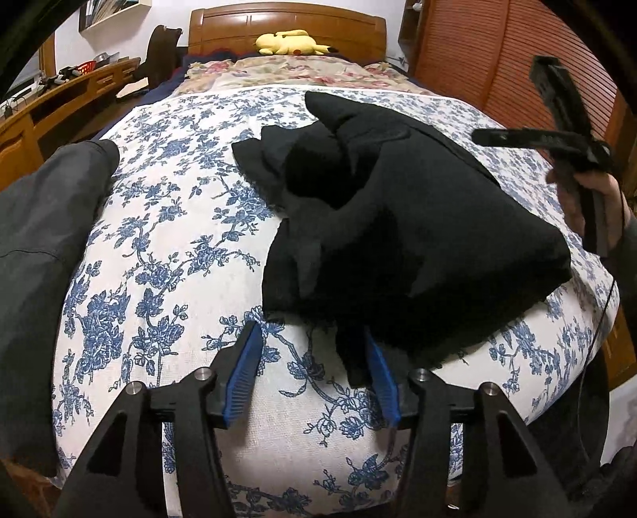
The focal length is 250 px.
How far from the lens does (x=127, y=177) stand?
0.24 meters

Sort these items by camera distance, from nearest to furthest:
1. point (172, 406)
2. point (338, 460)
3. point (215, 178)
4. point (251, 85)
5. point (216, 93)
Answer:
point (172, 406), point (338, 460), point (215, 178), point (216, 93), point (251, 85)

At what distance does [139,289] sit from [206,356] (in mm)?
73

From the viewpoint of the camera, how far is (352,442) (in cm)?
9.1

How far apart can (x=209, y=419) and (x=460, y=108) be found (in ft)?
3.37

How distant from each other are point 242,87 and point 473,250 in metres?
0.80

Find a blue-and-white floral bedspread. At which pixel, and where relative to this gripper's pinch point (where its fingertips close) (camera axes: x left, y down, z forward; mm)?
(167, 255), offset (107, -46, 29)

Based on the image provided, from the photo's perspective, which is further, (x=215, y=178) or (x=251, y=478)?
(x=215, y=178)

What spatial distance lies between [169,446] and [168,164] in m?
0.31

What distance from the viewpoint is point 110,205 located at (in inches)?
8.00

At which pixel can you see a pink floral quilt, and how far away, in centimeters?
(302, 69), 93.2 centimeters

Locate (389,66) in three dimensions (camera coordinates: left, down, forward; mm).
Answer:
(-516, -1378, 1194)

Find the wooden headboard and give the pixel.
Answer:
[287, 22]

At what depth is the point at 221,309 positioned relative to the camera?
13.3 cm

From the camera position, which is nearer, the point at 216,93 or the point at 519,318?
the point at 519,318

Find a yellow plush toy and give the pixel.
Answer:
(290,41)

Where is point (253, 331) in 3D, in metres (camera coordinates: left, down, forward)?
(0.027, 0.028, 0.109)

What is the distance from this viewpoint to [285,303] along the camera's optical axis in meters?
0.13

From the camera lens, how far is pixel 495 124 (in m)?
0.59

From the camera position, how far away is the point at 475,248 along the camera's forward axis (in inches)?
3.67

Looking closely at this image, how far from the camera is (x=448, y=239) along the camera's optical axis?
0.09 m
